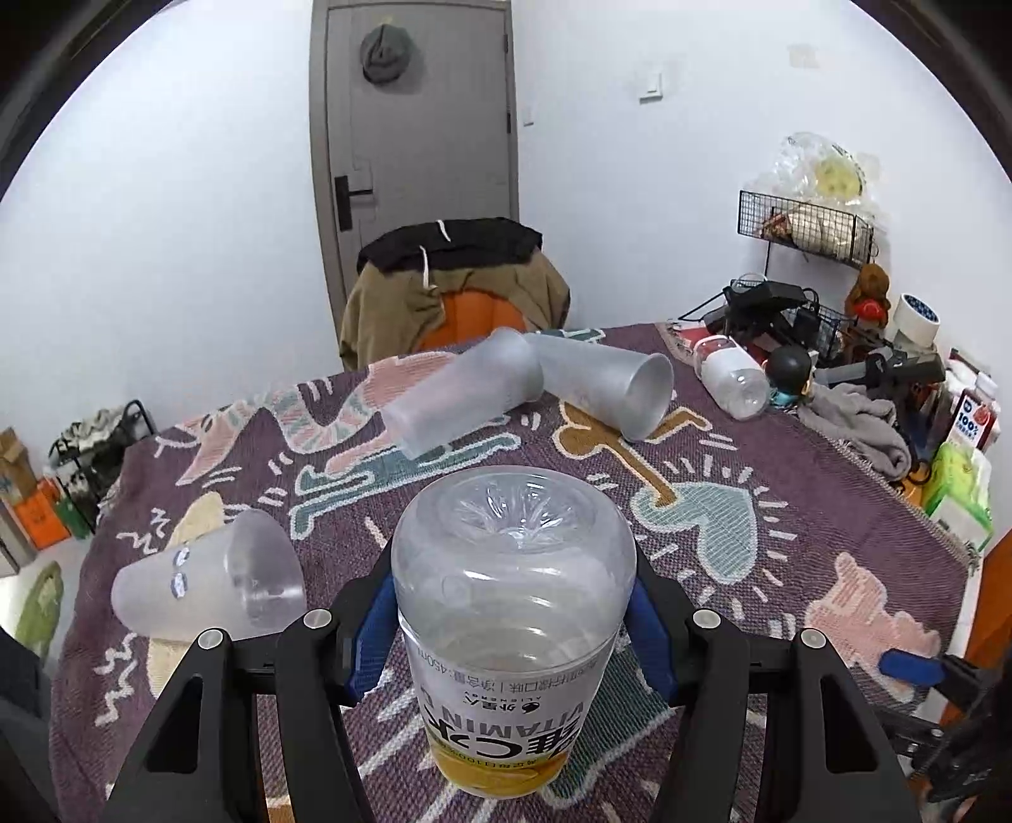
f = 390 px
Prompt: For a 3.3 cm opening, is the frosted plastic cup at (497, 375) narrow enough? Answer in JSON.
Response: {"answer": false}

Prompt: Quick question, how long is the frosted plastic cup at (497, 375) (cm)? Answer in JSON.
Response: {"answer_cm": 16.1}

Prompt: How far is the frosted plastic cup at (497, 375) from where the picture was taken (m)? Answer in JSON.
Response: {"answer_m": 0.375}

